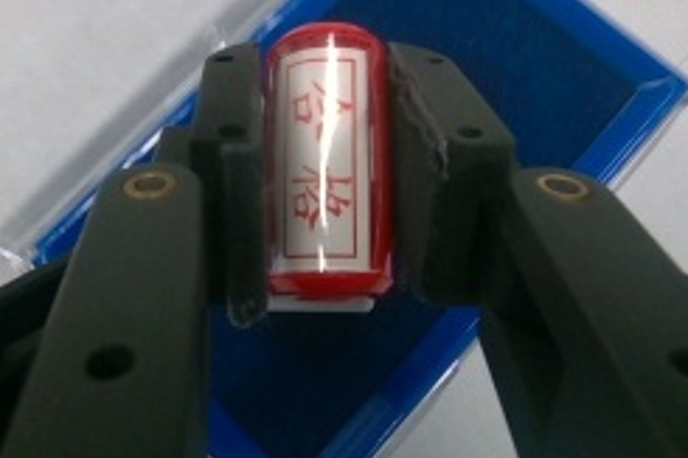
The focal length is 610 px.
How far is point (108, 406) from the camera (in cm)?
5.0
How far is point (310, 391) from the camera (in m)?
0.128
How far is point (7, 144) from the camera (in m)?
0.158
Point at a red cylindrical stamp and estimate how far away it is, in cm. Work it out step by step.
Location: (327, 60)
Opposite edges: (325, 23), (331, 298)
Apparent size = sqrt((331 - 325)^2 + (298 - 23)^2) = 275 px
Actual size: about 4.8 cm
Distance from the camera = focal length * actual size / apparent size = 610 * 4.8 / 275 = 10.6 cm
